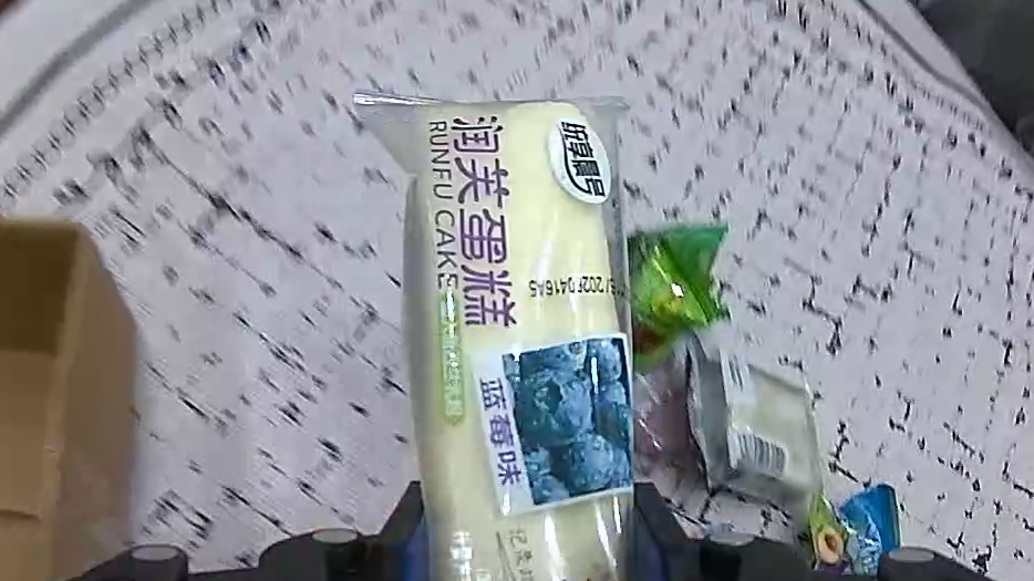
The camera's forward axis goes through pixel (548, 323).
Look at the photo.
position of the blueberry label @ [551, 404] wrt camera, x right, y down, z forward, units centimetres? [0.3, 1.6, 13.7]
